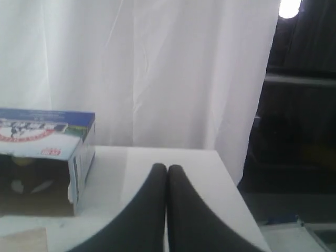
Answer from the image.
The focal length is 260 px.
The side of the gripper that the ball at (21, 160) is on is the left.
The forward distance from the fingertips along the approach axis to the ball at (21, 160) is 29.9 cm.
